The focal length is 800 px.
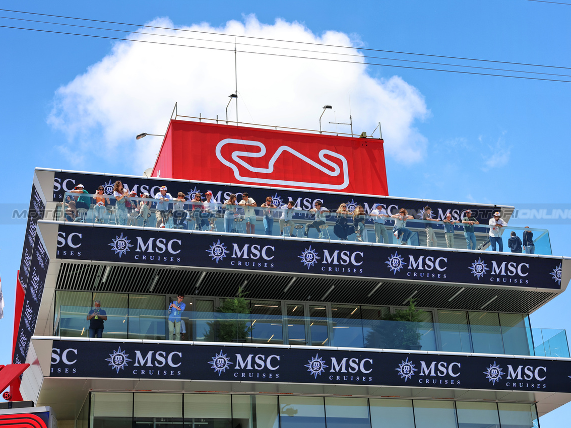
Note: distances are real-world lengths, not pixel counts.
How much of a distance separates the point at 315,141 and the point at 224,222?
11142 mm

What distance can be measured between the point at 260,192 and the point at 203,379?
30.1 ft

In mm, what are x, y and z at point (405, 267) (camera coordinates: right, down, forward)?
(4398, 1949, 29231)

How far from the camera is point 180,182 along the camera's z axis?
1259 inches

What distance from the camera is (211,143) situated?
36.1m

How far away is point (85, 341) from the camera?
25.2 m

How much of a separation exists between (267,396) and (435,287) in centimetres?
770

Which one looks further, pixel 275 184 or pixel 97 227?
pixel 275 184

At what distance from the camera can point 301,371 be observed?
88.3ft

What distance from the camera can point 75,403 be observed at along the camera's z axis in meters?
27.8

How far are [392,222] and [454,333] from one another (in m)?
4.68

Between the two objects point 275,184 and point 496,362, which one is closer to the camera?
point 496,362

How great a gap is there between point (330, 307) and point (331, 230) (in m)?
3.65

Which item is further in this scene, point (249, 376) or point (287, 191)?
point (287, 191)

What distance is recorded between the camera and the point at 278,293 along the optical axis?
2996 centimetres

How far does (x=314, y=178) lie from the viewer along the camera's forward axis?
36.5 metres

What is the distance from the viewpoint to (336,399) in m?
28.6

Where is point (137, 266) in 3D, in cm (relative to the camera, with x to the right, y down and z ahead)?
(-499, 178, 2703)

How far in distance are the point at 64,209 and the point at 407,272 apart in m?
12.3

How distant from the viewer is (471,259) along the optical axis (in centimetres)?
2986

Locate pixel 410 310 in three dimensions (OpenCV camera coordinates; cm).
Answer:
(465, 360, 2957)
